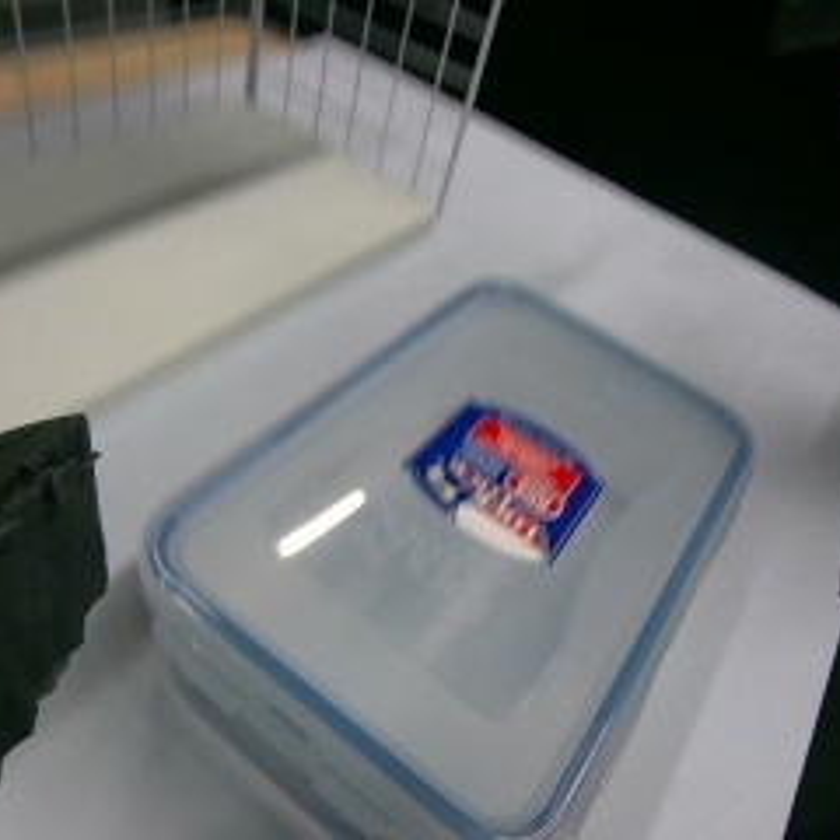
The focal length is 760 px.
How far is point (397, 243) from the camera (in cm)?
42.3
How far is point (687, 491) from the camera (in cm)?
24.8
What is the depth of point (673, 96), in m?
0.590
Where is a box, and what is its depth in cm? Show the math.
Position in the image: (449, 561)
Edge pixels: (236, 453), (649, 691)
Span in the image = √((649 − 236)² + (691 − 453)²) = 477 px
Physical span ≈ 12.8 cm
Depth = focal length × physical span / span in the image = 760 × 12.8 / 477 = 20.4 cm
